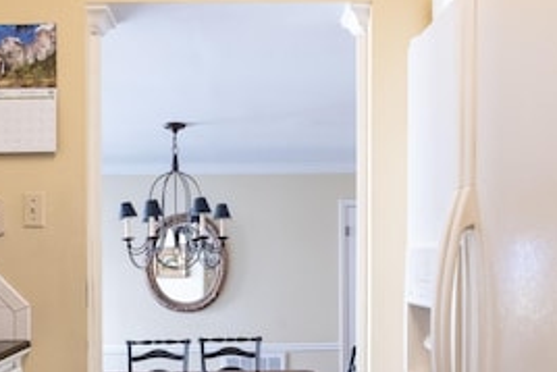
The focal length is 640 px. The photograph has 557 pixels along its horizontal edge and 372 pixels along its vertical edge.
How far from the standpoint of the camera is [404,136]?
213 centimetres

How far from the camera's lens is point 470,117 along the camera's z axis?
1290 mm

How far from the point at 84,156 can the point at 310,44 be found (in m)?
1.26

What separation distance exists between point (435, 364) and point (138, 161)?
486cm

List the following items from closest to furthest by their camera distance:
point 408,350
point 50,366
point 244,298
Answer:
point 408,350, point 50,366, point 244,298

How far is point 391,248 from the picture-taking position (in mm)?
2104

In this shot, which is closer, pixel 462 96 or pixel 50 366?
pixel 462 96

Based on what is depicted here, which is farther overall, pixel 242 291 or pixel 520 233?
pixel 242 291

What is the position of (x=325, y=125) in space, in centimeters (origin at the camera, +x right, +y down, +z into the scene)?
(33, -41, 457)

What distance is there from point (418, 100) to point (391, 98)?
52cm

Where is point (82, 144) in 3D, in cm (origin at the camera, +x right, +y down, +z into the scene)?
(-64, -13, 210)

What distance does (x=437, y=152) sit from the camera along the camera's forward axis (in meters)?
1.47

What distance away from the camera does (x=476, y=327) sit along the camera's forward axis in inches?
46.8

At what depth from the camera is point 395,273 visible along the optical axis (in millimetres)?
2095

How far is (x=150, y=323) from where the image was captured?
6.05 metres

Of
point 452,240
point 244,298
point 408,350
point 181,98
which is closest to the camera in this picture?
point 452,240

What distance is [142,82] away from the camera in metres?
3.53

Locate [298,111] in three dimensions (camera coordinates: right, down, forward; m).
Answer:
(0.12, -0.46, 4.15)

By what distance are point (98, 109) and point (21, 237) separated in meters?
0.51

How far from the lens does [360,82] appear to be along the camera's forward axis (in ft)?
7.24

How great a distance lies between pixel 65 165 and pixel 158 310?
4.20 meters

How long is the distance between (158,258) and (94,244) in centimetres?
406
